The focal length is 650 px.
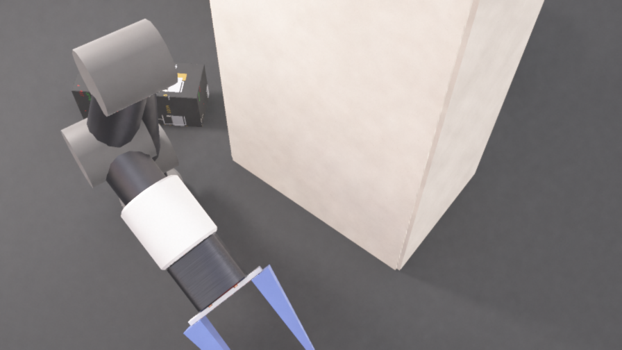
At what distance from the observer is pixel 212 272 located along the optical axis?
2.250 ft

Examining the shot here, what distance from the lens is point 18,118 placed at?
1.035 meters

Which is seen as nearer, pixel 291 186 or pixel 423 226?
pixel 423 226

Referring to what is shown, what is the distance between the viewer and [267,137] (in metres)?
0.873

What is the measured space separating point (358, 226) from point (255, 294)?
0.167m

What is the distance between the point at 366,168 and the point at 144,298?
1.150 feet

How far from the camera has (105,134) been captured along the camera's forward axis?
2.186 ft

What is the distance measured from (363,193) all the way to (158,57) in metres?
0.316

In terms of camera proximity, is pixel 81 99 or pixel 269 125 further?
pixel 81 99

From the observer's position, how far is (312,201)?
0.915 meters

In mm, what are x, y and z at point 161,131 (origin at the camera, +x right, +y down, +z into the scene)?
(-194, -56, 839)

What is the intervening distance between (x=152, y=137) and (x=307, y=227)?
0.277m

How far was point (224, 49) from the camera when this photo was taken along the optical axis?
79.1 cm

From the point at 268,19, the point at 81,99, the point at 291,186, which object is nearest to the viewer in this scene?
the point at 268,19

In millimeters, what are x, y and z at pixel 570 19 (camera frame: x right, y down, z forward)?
(477, -285, 1188)

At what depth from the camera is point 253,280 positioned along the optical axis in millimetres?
690

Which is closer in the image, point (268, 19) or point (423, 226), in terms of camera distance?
point (268, 19)

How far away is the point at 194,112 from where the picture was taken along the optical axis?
100.2 cm

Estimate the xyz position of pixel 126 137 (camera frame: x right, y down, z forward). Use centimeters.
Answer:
(-19.3, -4.0, 67.7)

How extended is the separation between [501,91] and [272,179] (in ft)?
1.142

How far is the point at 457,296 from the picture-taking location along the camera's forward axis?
876mm

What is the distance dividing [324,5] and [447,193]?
36.3 centimetres

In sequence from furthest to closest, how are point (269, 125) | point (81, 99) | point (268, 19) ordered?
point (81, 99) > point (269, 125) > point (268, 19)
